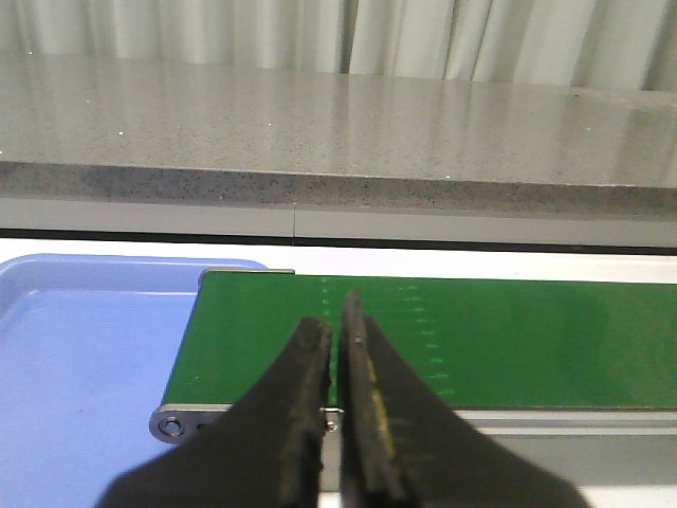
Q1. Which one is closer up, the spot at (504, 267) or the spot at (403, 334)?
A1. spot at (403, 334)

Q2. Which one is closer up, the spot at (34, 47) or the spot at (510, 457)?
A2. spot at (510, 457)

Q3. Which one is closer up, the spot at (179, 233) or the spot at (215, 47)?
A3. spot at (179, 233)

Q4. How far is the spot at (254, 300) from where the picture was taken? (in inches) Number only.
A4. 16.1

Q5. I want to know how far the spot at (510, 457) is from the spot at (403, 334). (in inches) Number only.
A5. 12.7

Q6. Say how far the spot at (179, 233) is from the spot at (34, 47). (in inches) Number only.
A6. 29.9

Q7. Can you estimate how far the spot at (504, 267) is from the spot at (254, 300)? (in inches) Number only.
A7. 12.9

